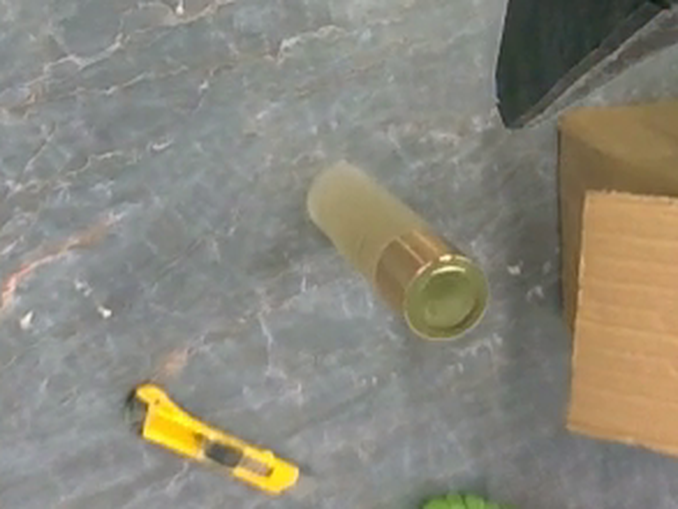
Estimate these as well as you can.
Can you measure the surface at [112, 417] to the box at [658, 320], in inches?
~12.7 in.

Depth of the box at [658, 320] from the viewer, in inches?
~18.2 in.

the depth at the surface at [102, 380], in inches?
~21.9 in.

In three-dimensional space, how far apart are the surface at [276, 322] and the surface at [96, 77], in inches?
~7.5 in.

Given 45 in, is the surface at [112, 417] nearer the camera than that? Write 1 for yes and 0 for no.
1

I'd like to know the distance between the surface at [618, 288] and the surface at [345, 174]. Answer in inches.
~6.4 in.

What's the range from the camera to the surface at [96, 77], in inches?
~19.4 in.

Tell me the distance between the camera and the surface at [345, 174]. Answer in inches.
~21.0 in.

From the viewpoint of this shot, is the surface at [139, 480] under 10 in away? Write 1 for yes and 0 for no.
0

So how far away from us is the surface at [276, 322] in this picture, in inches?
~22.7 in.

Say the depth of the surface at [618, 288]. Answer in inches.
~18.3 in.

